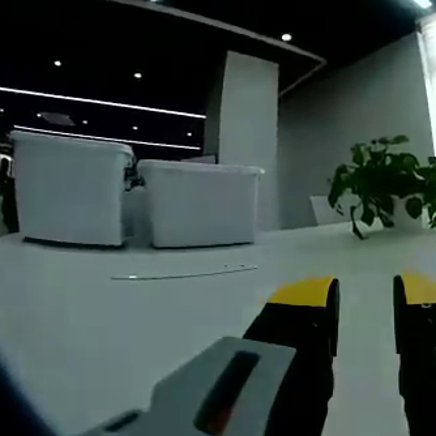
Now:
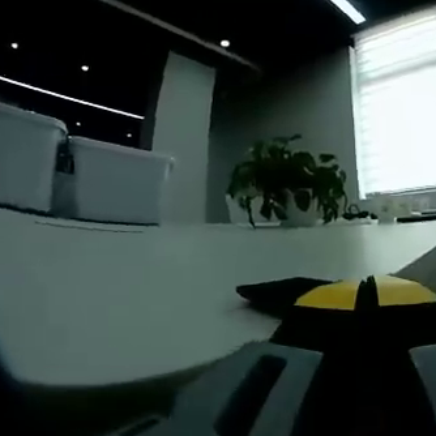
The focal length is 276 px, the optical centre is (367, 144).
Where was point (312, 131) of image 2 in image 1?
[387, 122]
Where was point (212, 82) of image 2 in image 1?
[275, 78]
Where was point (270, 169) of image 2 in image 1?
[375, 175]
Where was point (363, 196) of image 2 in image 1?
out of view
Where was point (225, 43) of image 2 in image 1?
[286, 37]
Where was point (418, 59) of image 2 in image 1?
out of view
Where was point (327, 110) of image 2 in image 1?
[399, 98]
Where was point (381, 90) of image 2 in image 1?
out of view
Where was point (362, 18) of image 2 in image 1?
[428, 2]
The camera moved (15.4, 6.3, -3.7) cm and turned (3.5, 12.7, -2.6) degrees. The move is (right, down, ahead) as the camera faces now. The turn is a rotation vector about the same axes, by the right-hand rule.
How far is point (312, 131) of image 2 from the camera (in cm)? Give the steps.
Same point in image 1: (387, 122)
Lens distortion: small
Without the rotation = (387, 122) rotated by (-3.5, -12.7, 2.6) degrees = (326, 138)
Disparity in x = 326 - 312 = 14 px
Pixels from centre = 326 - 367 = -41 px
Depth = (focal length · move right - pixels from centre · move ahead) / disparity = (276 · 15.4 - (-41) · (-3.7)) / 14 = (4250.4 - 151.7) / 14 = 4098.7 / 14 = 292.8 cm
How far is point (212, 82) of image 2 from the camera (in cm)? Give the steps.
Same point in image 1: (275, 78)
Lens distortion: too large to triangulate
Estimated depth ≈ 305.5 cm
